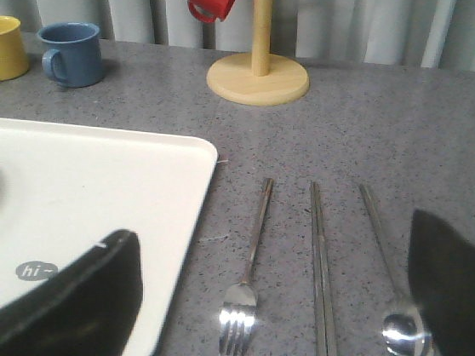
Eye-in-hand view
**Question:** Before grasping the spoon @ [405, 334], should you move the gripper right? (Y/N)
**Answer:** Y.

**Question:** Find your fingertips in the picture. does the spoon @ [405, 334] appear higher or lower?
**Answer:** The spoon @ [405, 334] is lower in the picture.

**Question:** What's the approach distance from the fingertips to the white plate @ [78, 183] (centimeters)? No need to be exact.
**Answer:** 27 cm or so.

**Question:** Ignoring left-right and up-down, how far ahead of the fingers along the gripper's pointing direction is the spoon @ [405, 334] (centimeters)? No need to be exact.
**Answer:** About 14 cm.

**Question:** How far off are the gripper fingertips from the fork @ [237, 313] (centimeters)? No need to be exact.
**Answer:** approx 21 cm

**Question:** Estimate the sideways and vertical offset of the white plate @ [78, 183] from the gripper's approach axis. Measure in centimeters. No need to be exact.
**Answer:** Shift 19 cm to the left and 11 cm down.

